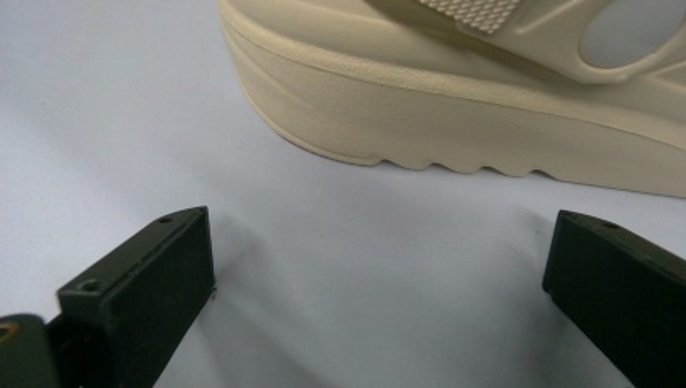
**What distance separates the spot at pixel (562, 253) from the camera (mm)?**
About 85 mm.

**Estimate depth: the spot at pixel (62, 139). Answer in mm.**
Approximately 137 mm.

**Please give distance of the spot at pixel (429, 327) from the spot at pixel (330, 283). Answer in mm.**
My estimate is 34 mm.

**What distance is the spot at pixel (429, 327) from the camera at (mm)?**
Approximately 109 mm.

